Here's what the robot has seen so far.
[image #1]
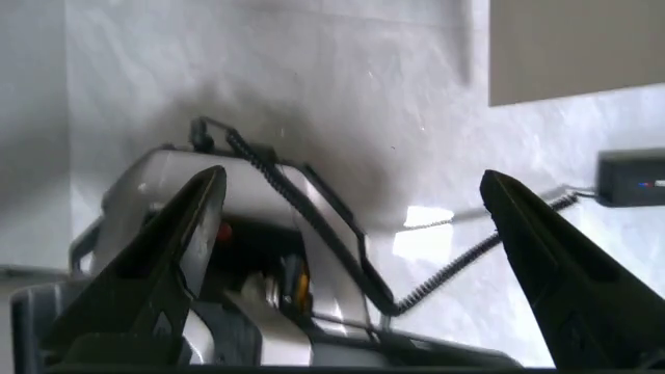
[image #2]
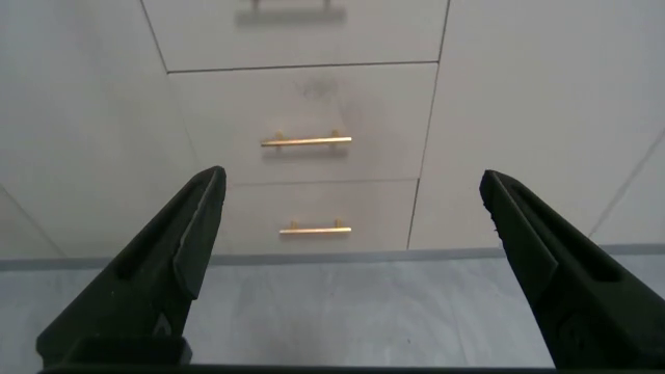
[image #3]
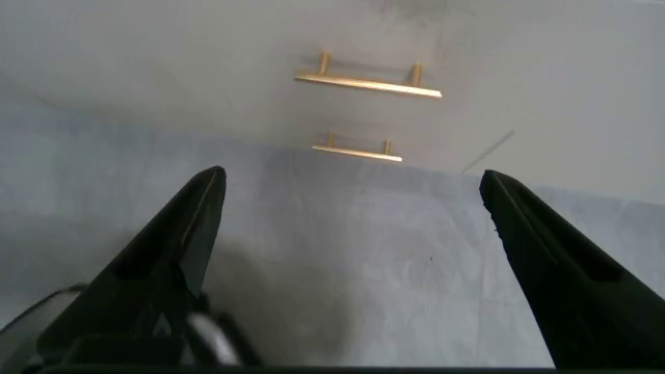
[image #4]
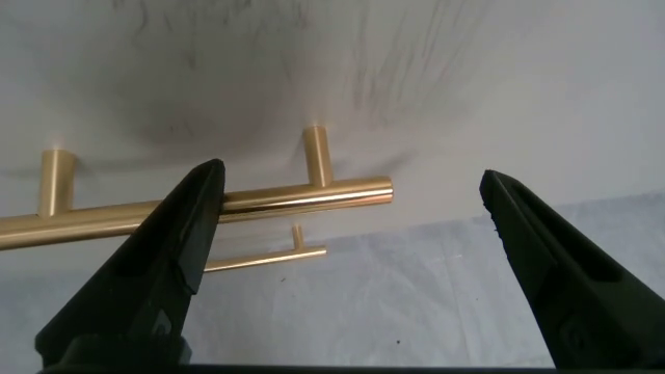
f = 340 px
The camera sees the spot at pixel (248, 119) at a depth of 16.2 centimetres.
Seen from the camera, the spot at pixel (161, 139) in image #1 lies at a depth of 76.4 centimetres.
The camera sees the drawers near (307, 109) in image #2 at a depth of 53.2 centimetres.
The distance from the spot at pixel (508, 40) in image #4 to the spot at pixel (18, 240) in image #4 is 22.0 centimetres.
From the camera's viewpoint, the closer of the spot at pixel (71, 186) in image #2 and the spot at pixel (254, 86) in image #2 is the spot at pixel (254, 86) in image #2.
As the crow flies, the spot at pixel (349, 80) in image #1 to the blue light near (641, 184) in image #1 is 59.1 centimetres.
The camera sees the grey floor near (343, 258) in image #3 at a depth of 68.9 centimetres.
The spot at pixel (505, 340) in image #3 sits 65.0 centimetres from the camera.
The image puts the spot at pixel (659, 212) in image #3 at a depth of 65.2 centimetres.
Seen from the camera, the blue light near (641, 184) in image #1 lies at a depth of 63.2 centimetres.
